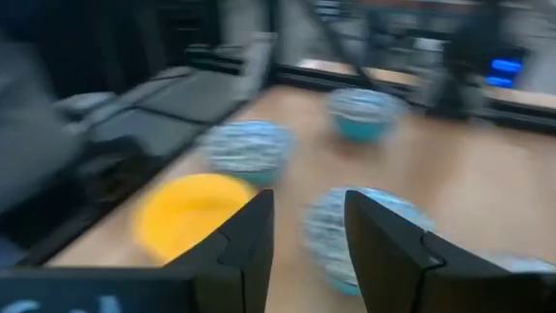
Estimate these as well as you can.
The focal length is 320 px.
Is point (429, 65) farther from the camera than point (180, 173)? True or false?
true
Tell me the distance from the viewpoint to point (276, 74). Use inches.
31.0 inches
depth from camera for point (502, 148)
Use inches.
21.7 inches
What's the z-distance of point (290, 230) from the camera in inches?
15.3 inches
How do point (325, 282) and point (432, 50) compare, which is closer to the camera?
point (325, 282)
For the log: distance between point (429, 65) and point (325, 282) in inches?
17.3 inches
